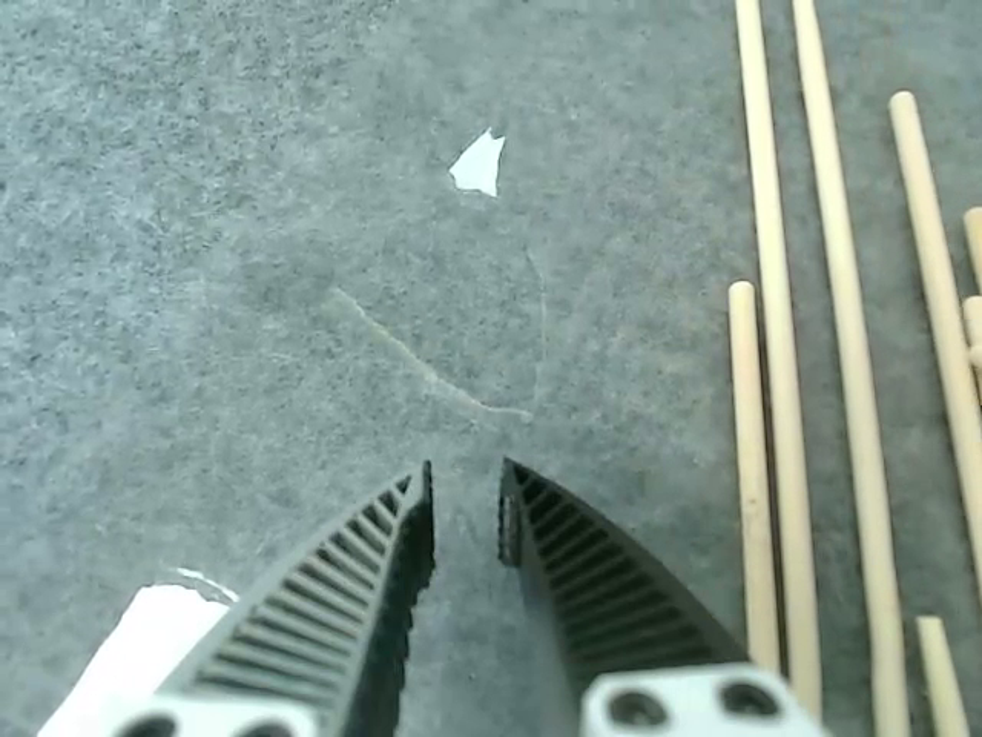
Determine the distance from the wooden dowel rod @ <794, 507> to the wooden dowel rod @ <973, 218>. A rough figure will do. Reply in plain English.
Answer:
approx 0.08 m
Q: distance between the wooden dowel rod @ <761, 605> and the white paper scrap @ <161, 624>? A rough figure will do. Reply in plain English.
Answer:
Just about 0.13 m.
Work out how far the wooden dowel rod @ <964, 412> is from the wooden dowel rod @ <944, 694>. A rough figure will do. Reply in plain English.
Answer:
Roughly 0.06 m in a straight line.
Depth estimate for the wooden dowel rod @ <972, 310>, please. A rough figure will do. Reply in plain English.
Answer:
Approximately 0.16 m.
